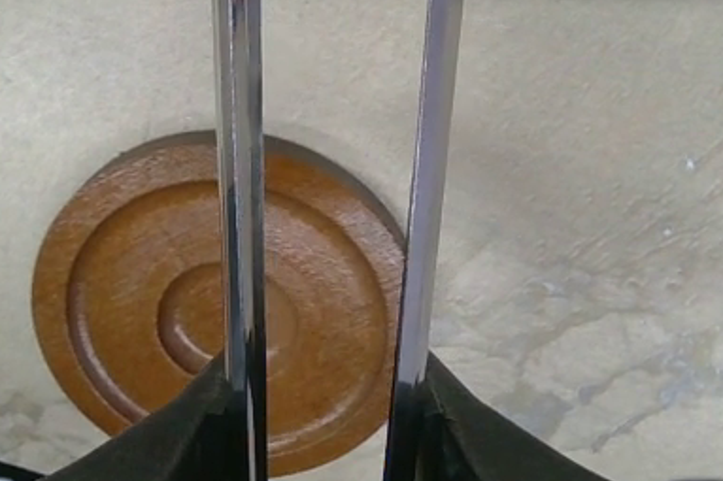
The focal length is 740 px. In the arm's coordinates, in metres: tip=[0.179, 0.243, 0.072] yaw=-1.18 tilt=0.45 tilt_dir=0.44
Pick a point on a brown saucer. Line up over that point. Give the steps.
Brown saucer: pixel (127, 272)
Going straight down, the gripper lands at: (332, 252)
Offset right in the image ≈ -0.056 m
Offset up in the image ≈ -0.006 m
Image right, in the arm's axes = (cos(yaw), sin(yaw)) = (cos(-1.18), sin(-1.18)) = (0.381, -0.925)
Image up, in the arm's axes = (-sin(yaw), cos(yaw)) = (0.925, 0.381)
Move = offset right × image right + offset up × image up = -0.056 × (0.381, -0.925) + (-0.006) × (0.925, 0.381) = (-0.027, 0.050) m
Target = tip + move = (0.179, 0.243) + (-0.027, 0.050) = (0.152, 0.293) m
Distance to move = √((-0.027)² + 0.050²) = 0.057 m
Lined up before the move (within 0.02 m)? 0.057 ≥ 0.02, so no
